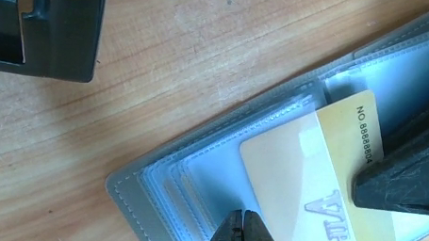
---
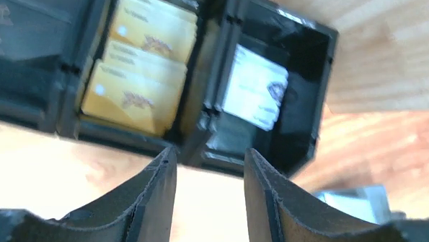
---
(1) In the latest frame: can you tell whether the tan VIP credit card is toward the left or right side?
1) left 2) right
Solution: 1) left
